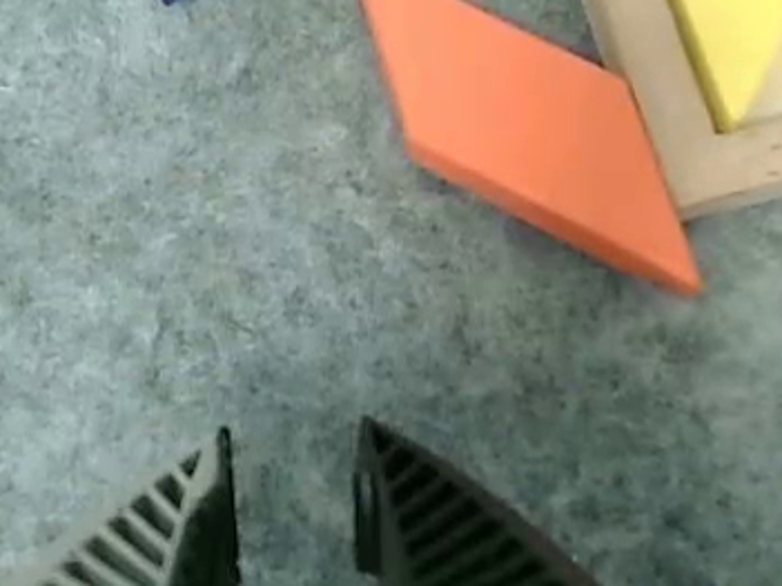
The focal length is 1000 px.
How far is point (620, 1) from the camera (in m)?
0.163
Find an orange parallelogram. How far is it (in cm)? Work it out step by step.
Location: (529, 130)
Opposite edges: (489, 201), (564, 49)
Span in pixels = √((564 − 489)² + (201 − 49)²) = 169 px
Real span ≈ 2.7 cm
Depth = focal length × real span ÷ span in pixels = 1000 × 2.7 ÷ 169 = 16.0 cm
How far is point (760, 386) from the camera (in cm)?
15.2
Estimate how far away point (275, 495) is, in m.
0.150
